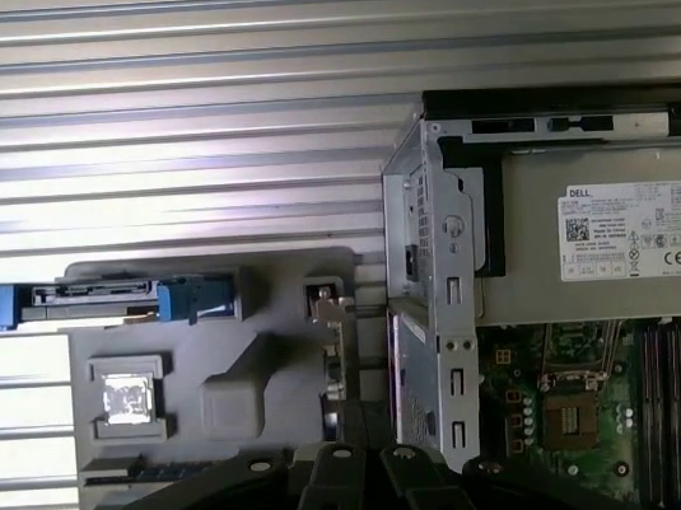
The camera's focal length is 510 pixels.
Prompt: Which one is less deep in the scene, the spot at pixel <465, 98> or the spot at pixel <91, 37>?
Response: the spot at pixel <465, 98>

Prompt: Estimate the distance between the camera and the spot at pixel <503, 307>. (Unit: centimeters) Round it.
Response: approximately 22 centimeters

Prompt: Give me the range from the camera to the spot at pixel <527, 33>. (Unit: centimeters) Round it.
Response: approximately 38 centimeters

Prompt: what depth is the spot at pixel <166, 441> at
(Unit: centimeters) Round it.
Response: approximately 37 centimeters

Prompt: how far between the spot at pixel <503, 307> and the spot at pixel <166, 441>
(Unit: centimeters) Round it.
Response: approximately 27 centimeters

